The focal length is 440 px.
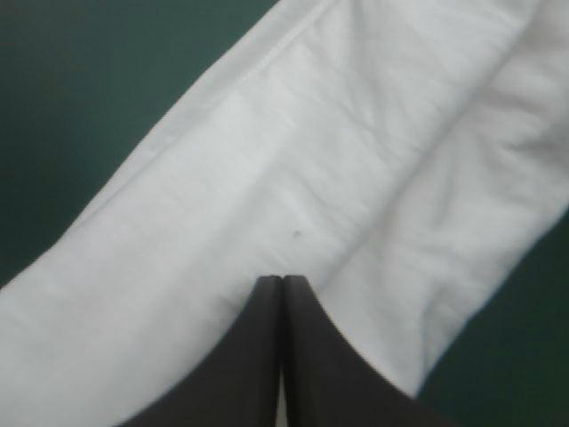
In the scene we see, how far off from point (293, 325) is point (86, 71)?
124 millimetres

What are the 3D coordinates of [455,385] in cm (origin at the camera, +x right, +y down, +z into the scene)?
(6.2, 6.9, 15.7)

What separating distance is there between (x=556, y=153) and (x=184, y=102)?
5.30 inches

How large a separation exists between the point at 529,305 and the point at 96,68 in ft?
0.592

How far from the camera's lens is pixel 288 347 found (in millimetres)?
93

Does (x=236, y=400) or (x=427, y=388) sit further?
(x=427, y=388)

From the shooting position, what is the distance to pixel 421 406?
6.3 cm

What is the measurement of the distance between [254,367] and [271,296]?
0.028m

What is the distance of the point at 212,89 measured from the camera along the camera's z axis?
0.158 metres

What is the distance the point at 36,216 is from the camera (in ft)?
0.495

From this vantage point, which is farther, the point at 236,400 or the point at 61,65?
the point at 61,65

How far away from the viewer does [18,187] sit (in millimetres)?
152

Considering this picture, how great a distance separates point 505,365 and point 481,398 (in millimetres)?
15

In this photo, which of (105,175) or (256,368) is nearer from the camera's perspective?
(256,368)

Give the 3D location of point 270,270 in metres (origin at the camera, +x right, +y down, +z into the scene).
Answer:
(-0.003, 0.024, 0.131)

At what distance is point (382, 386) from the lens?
0.227 ft

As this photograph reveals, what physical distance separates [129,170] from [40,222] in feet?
0.115

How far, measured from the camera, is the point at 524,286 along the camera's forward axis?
164 millimetres

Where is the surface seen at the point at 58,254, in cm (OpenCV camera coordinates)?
(-6.7, 1.9, 13.3)

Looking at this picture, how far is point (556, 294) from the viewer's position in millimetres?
164

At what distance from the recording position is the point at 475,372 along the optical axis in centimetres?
15.8
